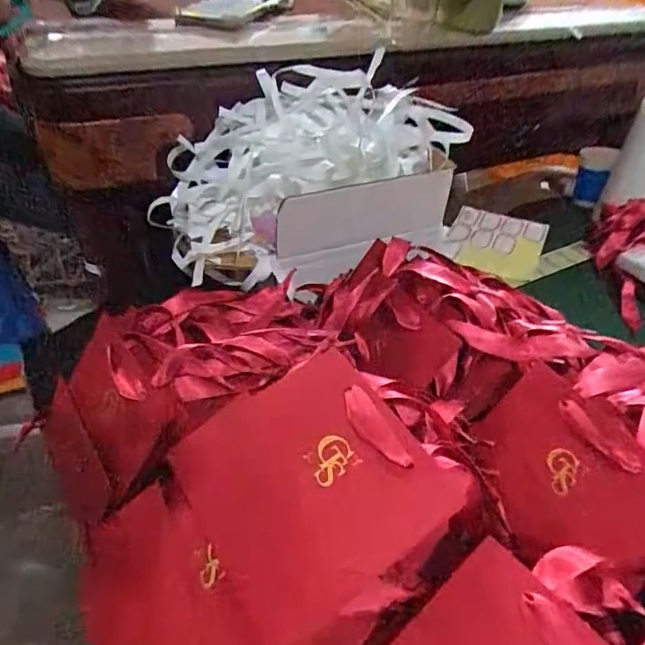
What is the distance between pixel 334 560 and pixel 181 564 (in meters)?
0.103

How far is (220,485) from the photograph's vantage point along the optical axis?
32.5 cm

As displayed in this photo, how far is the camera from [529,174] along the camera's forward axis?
835mm

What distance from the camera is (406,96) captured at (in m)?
0.523

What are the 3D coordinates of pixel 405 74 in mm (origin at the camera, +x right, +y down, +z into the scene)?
(93, -277, 558)

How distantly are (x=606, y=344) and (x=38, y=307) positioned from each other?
0.899 m

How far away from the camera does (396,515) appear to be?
0.313 meters

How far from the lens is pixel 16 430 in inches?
39.78

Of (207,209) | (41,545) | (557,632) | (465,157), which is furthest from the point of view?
(41,545)

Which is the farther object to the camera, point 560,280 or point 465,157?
point 465,157

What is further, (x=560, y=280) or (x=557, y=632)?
(x=560, y=280)

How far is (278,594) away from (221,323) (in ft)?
0.752

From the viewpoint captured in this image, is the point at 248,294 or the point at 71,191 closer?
the point at 248,294

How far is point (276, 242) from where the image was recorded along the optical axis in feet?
1.589

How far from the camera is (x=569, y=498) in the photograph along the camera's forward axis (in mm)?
364

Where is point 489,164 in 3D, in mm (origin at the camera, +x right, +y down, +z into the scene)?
(262, -247, 779)

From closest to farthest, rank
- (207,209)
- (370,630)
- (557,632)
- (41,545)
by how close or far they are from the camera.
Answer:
(557,632) < (370,630) < (207,209) < (41,545)

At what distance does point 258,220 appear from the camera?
46.2 centimetres

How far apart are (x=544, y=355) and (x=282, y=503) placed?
0.834ft

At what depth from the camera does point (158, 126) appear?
50.9 centimetres

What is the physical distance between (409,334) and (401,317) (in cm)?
1.7

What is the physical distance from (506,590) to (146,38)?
1.984 feet

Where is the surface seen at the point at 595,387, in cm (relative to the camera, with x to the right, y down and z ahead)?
(20.8, 4.9, 37.9)
